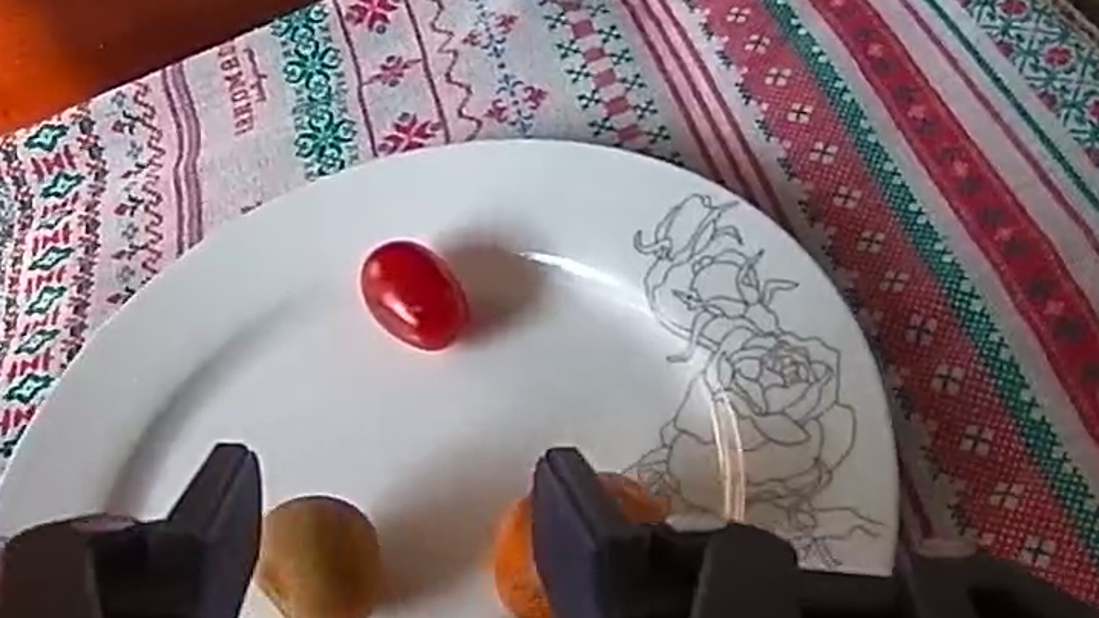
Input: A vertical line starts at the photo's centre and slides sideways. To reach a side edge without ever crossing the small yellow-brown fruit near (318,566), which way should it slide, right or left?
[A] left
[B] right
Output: B
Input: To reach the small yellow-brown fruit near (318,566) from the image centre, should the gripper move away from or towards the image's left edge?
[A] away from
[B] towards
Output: B
